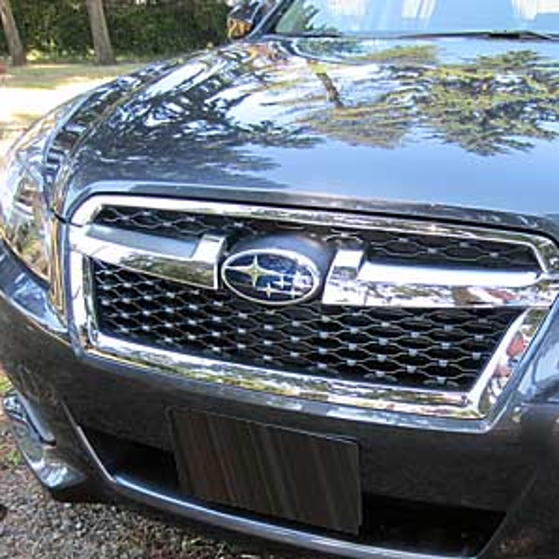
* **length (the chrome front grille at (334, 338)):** 0.8 m
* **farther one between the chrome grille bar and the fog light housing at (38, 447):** The fog light housing
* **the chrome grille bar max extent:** 0.8 m
